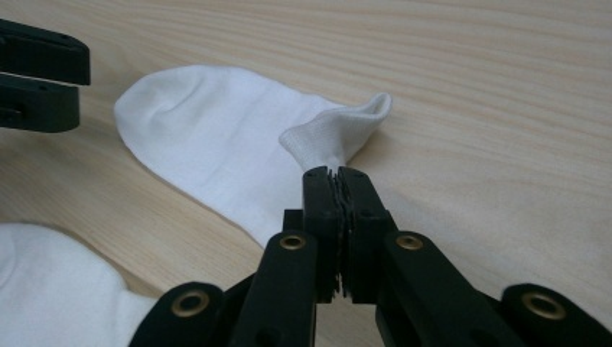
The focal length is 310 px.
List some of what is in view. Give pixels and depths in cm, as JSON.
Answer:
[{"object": "cuff", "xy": [339, 133], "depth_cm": 11.8}]

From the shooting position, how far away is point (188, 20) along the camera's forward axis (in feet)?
0.769

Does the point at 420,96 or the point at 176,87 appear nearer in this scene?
the point at 420,96

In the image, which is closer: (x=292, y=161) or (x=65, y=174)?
(x=292, y=161)

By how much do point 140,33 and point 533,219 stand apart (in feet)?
0.908

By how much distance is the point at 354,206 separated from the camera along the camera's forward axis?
0.257ft

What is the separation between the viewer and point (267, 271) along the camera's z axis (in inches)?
2.41

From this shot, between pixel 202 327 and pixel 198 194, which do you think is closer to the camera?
pixel 202 327

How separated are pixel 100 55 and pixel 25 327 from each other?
187 mm

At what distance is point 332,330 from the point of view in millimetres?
123

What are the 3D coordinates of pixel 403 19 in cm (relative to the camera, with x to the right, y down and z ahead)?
(6.0, -9.4, 19.1)

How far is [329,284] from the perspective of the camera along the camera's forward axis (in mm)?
78

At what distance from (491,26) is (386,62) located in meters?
0.062

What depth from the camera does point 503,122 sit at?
0.149 m

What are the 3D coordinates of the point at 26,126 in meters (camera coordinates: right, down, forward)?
(-0.120, -0.020, 0.135)

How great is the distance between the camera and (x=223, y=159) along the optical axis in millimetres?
170

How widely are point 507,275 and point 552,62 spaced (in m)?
0.113

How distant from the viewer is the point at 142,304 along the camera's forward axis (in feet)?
0.448
